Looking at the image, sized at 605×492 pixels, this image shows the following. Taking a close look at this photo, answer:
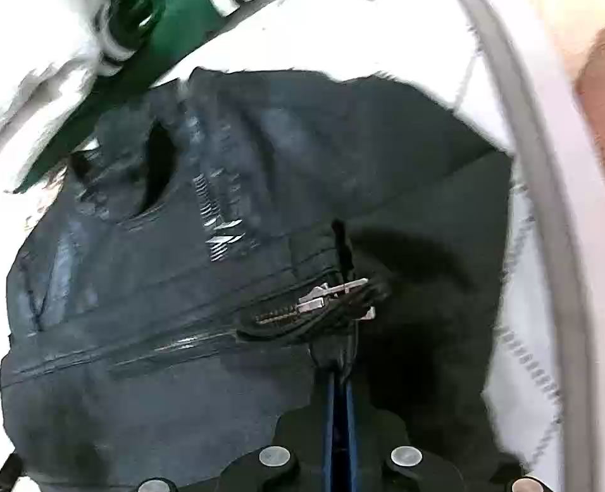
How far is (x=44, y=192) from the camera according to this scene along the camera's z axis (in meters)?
0.323

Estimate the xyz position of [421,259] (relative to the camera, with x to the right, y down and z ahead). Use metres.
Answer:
(0.044, 0.005, 0.141)

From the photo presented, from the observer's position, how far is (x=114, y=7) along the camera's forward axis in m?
0.226

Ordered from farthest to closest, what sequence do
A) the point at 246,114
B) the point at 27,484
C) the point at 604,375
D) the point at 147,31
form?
1. the point at 27,484
2. the point at 147,31
3. the point at 246,114
4. the point at 604,375

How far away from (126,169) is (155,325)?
0.099 meters

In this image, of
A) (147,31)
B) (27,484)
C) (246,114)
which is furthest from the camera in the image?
(27,484)

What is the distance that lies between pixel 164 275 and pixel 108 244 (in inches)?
2.35

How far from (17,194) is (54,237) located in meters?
0.179

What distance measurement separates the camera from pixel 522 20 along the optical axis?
0.159 metres

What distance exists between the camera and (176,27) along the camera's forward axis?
0.244 meters

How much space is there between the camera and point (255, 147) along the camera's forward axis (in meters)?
0.182

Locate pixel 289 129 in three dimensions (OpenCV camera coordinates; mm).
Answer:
(-7, -56, 183)

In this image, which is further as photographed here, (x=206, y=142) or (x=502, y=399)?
(x=206, y=142)

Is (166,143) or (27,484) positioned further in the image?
(27,484)

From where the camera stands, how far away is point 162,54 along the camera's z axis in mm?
255

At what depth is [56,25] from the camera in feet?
0.653

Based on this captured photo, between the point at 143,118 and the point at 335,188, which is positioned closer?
the point at 335,188

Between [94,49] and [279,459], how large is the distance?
272 millimetres

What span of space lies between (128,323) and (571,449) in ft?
0.728

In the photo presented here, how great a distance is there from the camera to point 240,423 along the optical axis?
14.9cm

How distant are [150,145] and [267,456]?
19.2cm

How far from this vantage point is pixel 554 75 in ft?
0.494

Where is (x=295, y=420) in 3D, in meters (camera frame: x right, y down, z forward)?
(-0.002, 0.042, 0.089)
